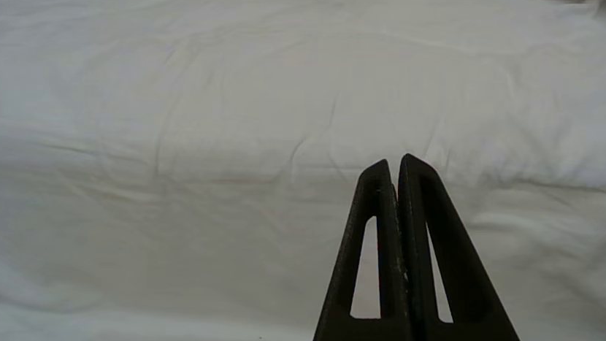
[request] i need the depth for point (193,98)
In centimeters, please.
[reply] 40.6 centimeters
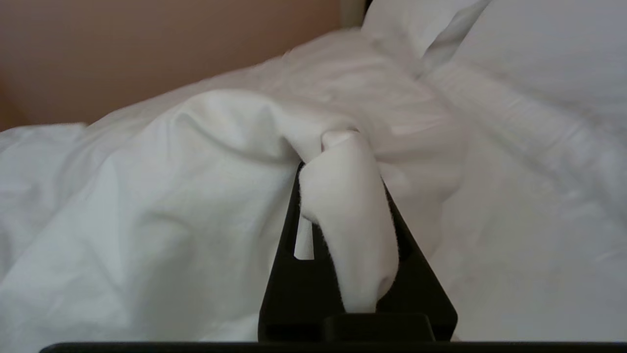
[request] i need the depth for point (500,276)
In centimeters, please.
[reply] 48.4 centimeters
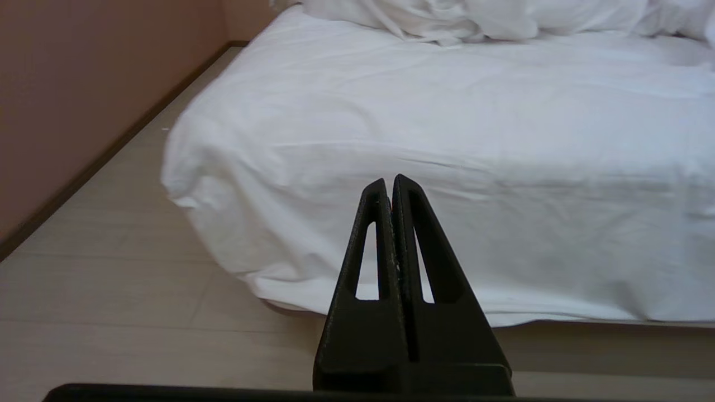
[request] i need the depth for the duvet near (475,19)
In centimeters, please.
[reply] 62.8 centimeters
